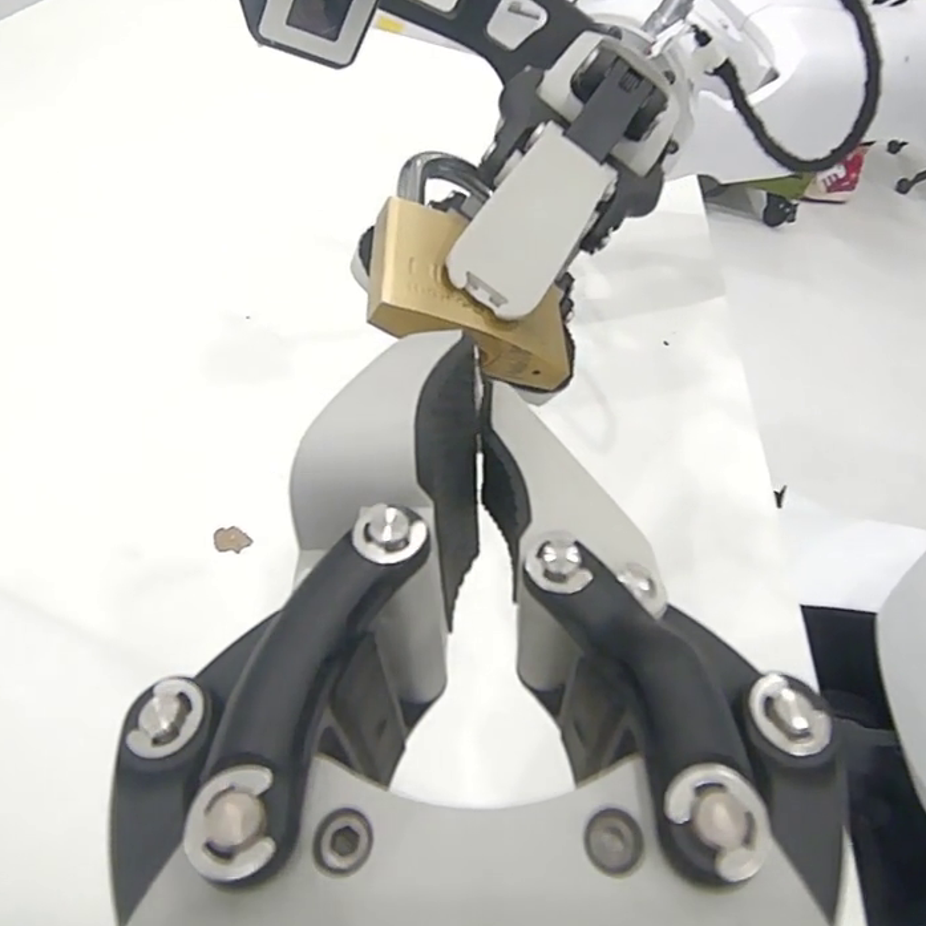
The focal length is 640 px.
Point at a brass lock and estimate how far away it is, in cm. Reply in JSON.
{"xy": [413, 298], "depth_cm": 12.6}
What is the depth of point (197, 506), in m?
0.249
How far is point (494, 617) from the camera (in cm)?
24.6
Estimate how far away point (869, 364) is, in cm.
163.3
